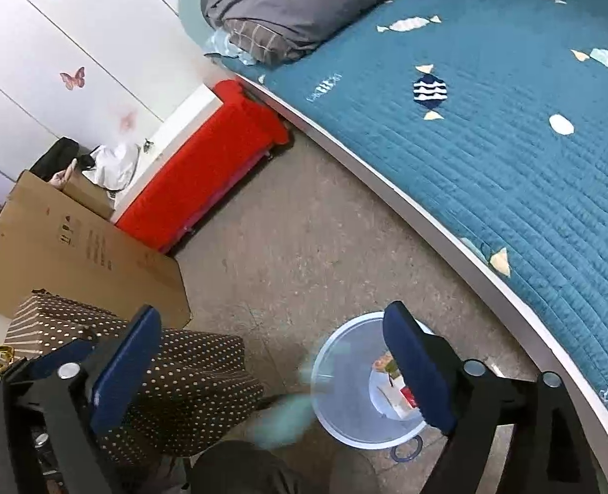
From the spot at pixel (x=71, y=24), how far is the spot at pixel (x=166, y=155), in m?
0.792 m
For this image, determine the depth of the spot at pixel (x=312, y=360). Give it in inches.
33.3 in
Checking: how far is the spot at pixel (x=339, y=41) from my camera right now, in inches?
27.4 in
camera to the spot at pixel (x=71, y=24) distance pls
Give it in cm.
74.8 cm
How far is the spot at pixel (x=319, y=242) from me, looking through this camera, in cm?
101.1 cm
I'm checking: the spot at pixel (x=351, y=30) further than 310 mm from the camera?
yes
